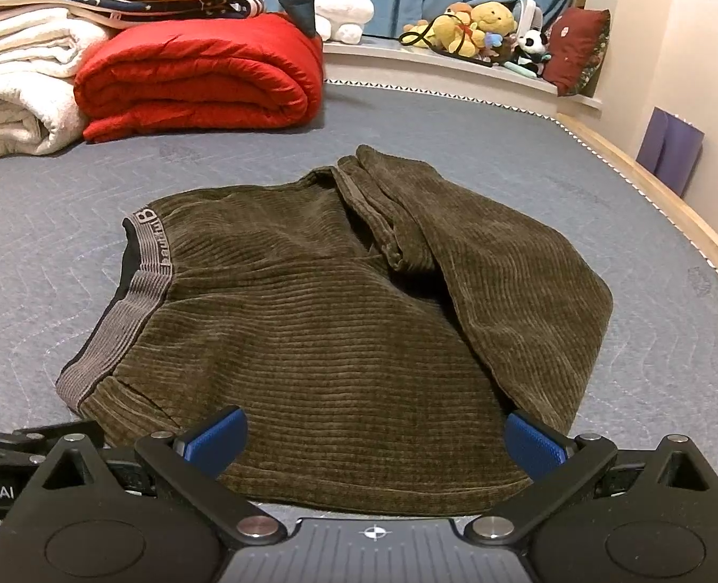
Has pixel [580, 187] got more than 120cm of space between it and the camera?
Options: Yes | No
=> No
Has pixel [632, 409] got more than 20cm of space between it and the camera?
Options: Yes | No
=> Yes
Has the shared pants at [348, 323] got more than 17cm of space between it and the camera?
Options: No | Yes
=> Yes
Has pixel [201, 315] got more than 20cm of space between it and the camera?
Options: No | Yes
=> Yes
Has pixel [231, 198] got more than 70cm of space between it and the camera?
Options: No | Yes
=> No
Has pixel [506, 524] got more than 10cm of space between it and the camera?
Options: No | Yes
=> No
